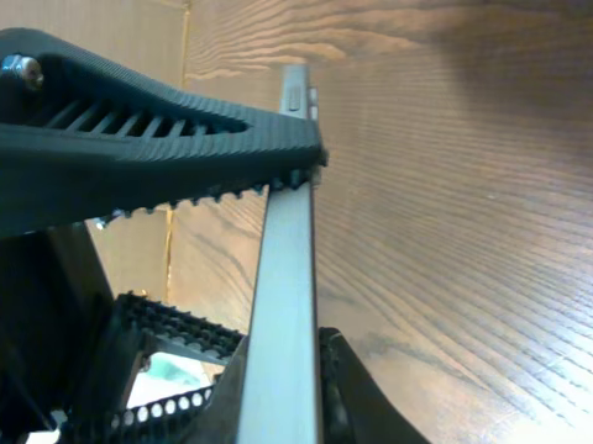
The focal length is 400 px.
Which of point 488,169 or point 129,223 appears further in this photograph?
point 129,223

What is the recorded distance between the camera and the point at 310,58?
35.7 centimetres

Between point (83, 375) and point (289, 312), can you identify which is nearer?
point (289, 312)

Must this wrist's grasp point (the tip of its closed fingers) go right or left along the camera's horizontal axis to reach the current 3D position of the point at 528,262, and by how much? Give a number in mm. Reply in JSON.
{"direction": "right", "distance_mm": 113}

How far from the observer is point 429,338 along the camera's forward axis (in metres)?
0.242

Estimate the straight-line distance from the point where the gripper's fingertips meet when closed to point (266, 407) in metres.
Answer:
0.039

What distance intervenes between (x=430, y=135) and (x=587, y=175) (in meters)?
0.088

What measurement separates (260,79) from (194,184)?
410mm

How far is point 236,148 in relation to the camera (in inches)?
2.67

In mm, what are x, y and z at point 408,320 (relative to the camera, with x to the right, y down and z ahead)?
(70, 62, 257)

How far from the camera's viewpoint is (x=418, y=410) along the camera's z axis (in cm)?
24.8

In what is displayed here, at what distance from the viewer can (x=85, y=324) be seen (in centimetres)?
13.0

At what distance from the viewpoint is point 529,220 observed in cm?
19.2

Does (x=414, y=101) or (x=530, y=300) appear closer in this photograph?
(x=530, y=300)

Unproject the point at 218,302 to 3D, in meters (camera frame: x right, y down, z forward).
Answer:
(-0.111, 0.114, 0.562)

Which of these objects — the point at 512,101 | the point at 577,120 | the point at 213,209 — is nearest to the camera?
the point at 577,120

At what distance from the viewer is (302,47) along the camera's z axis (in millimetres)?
369

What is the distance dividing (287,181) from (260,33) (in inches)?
16.82

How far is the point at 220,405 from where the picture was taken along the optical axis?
65mm

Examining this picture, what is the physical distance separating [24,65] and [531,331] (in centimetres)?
21.5

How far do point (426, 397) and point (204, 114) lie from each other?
0.228 metres

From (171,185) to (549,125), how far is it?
0.184 metres

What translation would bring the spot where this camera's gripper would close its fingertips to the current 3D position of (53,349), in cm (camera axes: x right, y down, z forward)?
(-6.7, 0.4, 2.0)

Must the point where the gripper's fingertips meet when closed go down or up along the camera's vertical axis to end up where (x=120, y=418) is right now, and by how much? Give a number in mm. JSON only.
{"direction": "down", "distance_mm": 25}

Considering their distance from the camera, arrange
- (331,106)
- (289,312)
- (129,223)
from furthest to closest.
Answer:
(129,223)
(331,106)
(289,312)

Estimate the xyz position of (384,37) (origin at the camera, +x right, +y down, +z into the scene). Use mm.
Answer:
(60, -126, 276)

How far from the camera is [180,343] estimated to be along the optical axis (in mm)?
137
